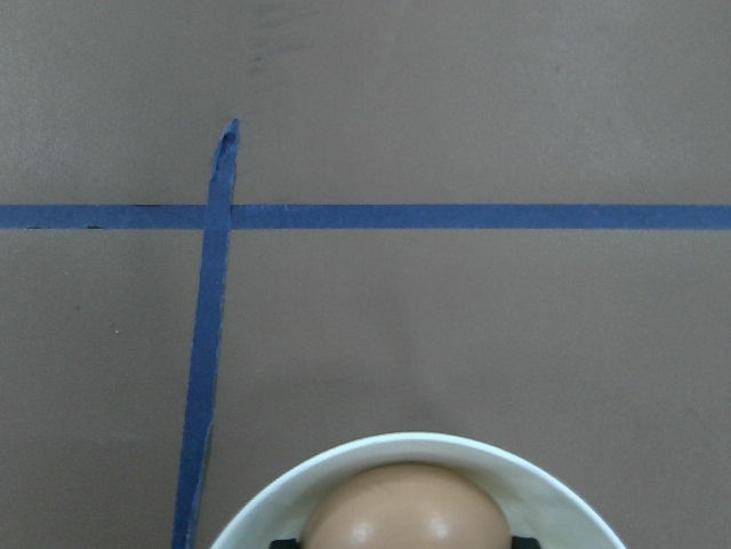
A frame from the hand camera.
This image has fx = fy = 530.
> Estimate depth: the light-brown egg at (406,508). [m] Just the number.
0.140
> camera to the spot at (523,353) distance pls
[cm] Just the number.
18.9
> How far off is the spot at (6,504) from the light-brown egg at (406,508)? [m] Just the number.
0.138
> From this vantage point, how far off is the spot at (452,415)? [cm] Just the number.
18.3
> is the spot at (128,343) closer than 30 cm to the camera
Yes.
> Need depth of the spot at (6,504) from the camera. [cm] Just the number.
17.8
